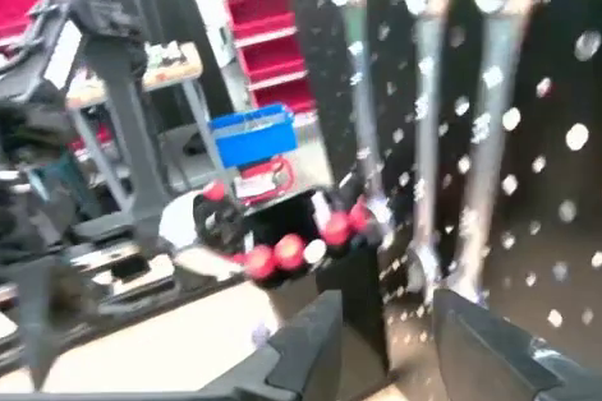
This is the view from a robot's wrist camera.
<question>Should the hand be moved left or right to match up with the silver wrench at pixel column 501, row 59? Use a full sentence.</question>
<answer>The silver wrench at pixel column 501, row 59 is positioned to the gripper's right.</answer>
<question>Tell me whether the silver wrench at pixel column 501, row 59 is above or below the gripper axis in the wrist view, and how far. (in centimeters) Use a full sentence.</question>
<answer>In the eye-in-hand camera, the up/down gap between the gripper's aim and the silver wrench at pixel column 501, row 59 is 6.1 cm up.</answer>
<question>How far does the hand have to reach forward to get level with the silver wrench at pixel column 501, row 59 in centimeters? Use a full sentence.</question>
<answer>Measured along the approach axis, the fingertips are short of the silver wrench at pixel column 501, row 59 by 4.6 cm.</answer>
